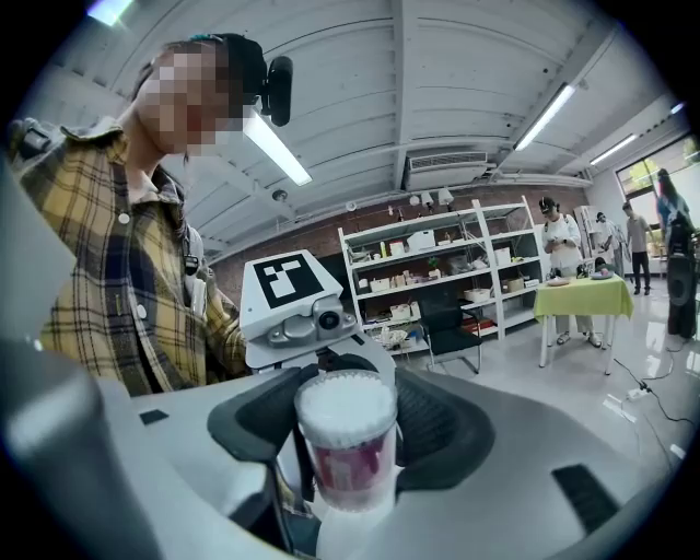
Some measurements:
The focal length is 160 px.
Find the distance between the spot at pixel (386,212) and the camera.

Looks like 2.71m.

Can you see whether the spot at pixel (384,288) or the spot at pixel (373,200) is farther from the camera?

The spot at pixel (373,200) sits farther back.

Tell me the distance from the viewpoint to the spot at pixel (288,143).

It's 1.48m away.

